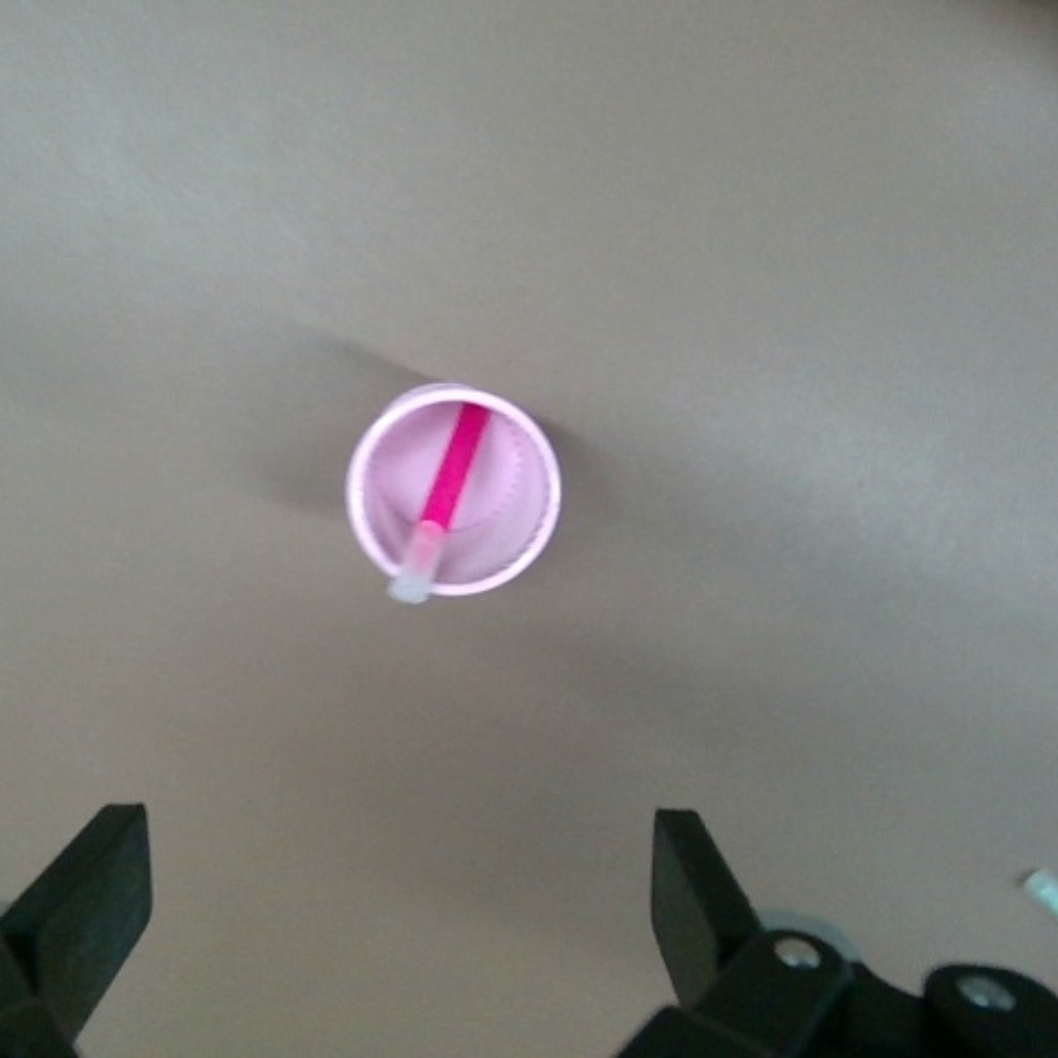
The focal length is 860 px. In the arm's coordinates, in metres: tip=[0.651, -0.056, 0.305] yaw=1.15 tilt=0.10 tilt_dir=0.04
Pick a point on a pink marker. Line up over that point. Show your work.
Pink marker: pixel (413, 583)
Going straight down, the gripper lands at: (409, 597)
Gap right in the picture ≈ 0.001 m
Gap up in the picture ≈ 0.006 m
Picture right, in the arm's axes = (cos(yaw), sin(yaw)) = (cos(1.15), sin(1.15)) = (0.408, 0.913)
Picture up, in the arm's axes = (-sin(yaw), cos(yaw)) = (-0.913, 0.408)
Move = gap right * picture right + gap up * picture up = 0.001 * (0.408, 0.913) + 0.006 * (-0.913, 0.408) = (-0.005, 0.003) m
Goal = tip + move = (0.651, -0.056) + (-0.005, 0.003) = (0.646, -0.053) m
Distance to move = sqrt((-0.005)^2 + 0.003^2) = 0.006 m
Lined up before moving (within 0.02 m)? 0.006 < 0.02, so yes
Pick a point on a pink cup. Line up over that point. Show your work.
Pink cup: pixel (510, 501)
Going straight down, the gripper lands at: (409, 597)
Gap right in the picture ≈ 0.052 m
Gap up in the picture ≈ 0.028 m
Picture right, in the arm's axes = (cos(yaw), sin(yaw)) = (cos(1.15), sin(1.15)) = (0.408, 0.913)
Picture up, in the arm's axes = (-sin(yaw), cos(yaw)) = (-0.913, 0.408)
Move = gap right * picture right + gap up * picture up = 0.052 * (0.408, 0.913) + 0.028 * (-0.913, 0.408) = (-0.004, 0.059) m
Goal = tip + move = (0.651, -0.056) + (-0.004, 0.059) = (0.647, 0.003) m
Distance to move = sqrt((-0.004)^2 + 0.059^2) = 0.059 m
Lined up before moving (within 0.02 m)? 0.059 >= 0.02, so no
